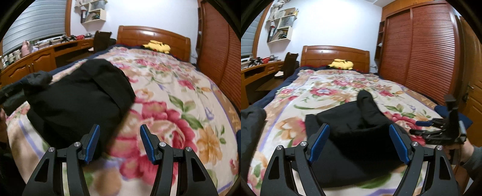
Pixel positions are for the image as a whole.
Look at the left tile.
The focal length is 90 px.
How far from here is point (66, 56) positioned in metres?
1.21

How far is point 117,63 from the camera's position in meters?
0.71

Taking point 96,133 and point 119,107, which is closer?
point 96,133

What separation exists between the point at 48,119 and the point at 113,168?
144mm

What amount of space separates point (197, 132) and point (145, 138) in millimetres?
223

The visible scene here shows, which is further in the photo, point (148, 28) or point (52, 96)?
point (148, 28)

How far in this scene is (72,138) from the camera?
0.423 ft

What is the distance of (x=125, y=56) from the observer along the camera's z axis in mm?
968

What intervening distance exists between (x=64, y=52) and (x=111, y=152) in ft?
4.99

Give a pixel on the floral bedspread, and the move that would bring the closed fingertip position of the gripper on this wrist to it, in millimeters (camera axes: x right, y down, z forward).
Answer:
[173,93], offset (213, -76, 202)

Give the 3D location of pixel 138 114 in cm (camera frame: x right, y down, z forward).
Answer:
(5.3, 3.1, 25.6)

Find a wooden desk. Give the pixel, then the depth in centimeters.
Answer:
[45, 57], 81.4 centimeters

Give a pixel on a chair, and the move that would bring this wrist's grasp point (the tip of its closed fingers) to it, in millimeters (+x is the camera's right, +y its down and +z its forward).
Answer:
(102,41), offset (-276, -1027, 1101)

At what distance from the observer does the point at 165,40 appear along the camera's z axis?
1.18m

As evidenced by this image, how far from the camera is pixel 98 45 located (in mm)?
1219

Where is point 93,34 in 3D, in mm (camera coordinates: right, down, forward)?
(-590, -1514, 1592)

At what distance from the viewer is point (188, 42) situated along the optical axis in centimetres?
103.1

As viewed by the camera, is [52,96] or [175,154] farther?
[52,96]

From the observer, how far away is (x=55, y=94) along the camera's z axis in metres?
0.15

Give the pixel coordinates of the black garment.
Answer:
[84, 98]
